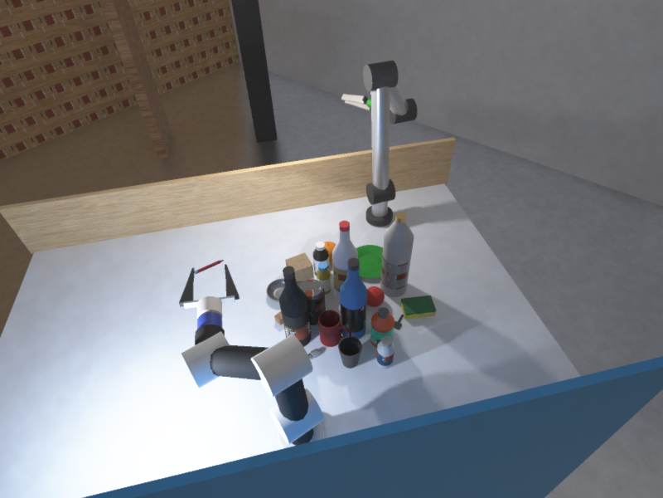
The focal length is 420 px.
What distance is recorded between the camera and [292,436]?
0.927 metres

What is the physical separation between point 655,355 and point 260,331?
6.330ft

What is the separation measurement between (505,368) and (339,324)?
48.3cm

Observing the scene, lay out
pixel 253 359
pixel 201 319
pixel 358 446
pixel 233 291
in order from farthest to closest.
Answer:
pixel 233 291, pixel 201 319, pixel 253 359, pixel 358 446

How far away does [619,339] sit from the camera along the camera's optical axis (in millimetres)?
2092

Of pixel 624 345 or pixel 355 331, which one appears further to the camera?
pixel 624 345

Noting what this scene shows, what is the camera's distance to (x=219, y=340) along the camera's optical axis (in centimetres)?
91.4

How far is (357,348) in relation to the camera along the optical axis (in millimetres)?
1193

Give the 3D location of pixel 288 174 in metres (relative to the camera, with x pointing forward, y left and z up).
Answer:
(1.599, 0.162, 0.281)

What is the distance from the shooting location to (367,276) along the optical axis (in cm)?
142.1

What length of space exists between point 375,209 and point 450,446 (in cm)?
91.5

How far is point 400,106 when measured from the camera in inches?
57.76

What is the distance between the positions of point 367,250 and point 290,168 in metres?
0.422

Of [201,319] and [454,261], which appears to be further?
[454,261]

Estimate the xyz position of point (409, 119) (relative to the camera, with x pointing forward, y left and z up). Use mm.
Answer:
(1549, -288, 477)

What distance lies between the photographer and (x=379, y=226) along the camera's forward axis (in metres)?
1.614

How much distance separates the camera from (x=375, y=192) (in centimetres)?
151.9

